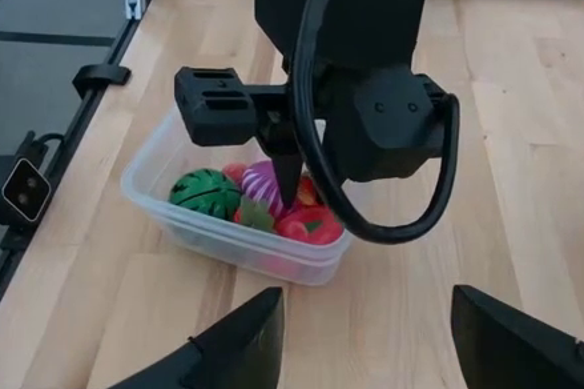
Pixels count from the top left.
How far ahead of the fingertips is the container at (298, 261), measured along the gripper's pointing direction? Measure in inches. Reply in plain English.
The approach-axis offset between the TCP and the container at (298, 261) is 6.4 in.
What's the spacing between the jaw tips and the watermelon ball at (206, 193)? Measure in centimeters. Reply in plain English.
The Euclidean distance from the gripper fingertips to the watermelon ball at (206, 193) is 24.0 cm.
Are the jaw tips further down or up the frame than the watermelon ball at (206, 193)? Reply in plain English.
In the frame, the jaw tips appear further down.
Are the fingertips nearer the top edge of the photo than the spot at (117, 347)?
Yes.
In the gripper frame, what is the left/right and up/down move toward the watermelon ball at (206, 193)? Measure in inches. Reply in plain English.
To line the gripper up with the watermelon ball at (206, 193) in its own frame, it should move 3.9 in left and 1.3 in down.
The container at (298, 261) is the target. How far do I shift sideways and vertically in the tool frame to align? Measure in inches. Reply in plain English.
The alignment correction needed for the container at (298, 261) in the gripper's frame is 1.1 in left and 2.5 in down.
